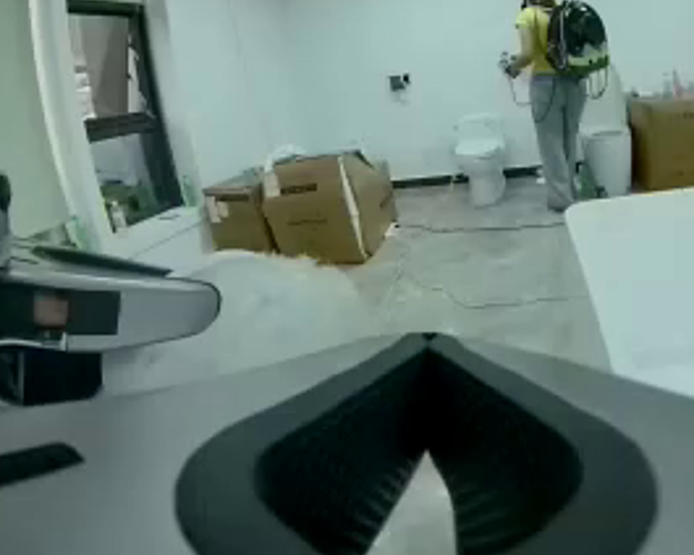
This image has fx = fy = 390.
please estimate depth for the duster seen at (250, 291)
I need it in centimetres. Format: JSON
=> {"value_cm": 22.1}
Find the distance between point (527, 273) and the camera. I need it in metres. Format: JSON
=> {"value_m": 1.800}
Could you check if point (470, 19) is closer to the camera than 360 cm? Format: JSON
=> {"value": true}
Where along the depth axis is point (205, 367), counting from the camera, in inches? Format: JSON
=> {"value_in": 7.9}
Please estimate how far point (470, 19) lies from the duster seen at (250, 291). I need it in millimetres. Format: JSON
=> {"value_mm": 3362}
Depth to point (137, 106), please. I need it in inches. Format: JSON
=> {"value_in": 99.1}
